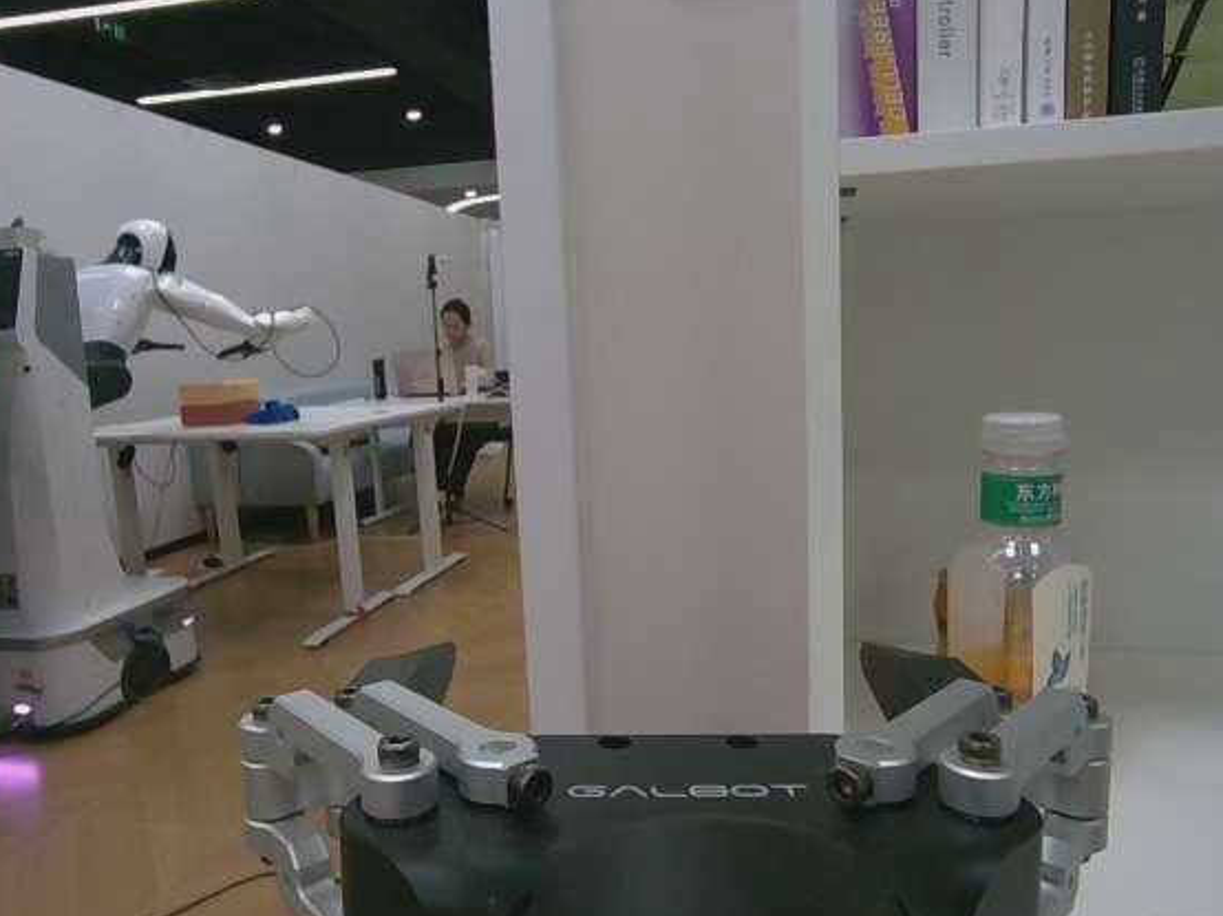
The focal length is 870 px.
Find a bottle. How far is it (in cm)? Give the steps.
Location: (1021, 597)
Edge pixels: (954, 558), (1071, 558)
Span in the image = 1071 - 954 = 117 px
Real span ≈ 5.8 cm
Distance = focal length × real span / span in the image = 870 × 5.8 / 117 = 43.1 cm
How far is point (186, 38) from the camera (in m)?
6.695
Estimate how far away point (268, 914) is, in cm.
154.0
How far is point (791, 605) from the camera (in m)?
0.718
